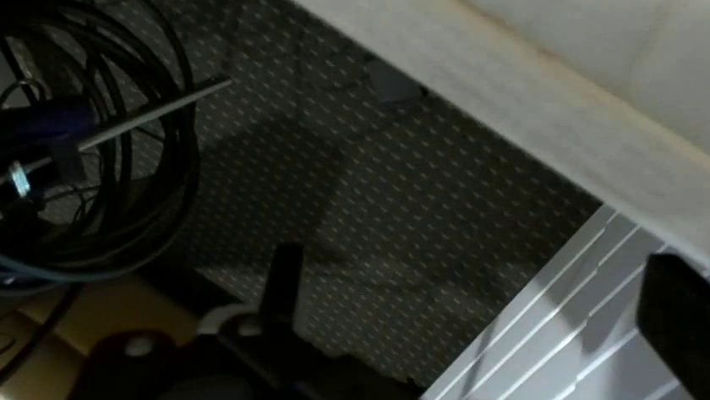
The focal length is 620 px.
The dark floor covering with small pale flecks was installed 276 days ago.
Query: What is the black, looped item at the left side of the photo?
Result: A coiled cable
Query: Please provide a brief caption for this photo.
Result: Dim patterned floor amid assorted equipment
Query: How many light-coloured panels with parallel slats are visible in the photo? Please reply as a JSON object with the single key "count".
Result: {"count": 1}
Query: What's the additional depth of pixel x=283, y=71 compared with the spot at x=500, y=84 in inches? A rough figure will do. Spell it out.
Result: Thirty-three inches.
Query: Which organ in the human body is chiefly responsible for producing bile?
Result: The liver is chiefly responsible for producing bile.
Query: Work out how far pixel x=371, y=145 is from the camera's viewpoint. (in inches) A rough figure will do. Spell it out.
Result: Thirty-eight inches.
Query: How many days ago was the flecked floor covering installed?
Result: The flecked floor covering was installed 276 days ago.
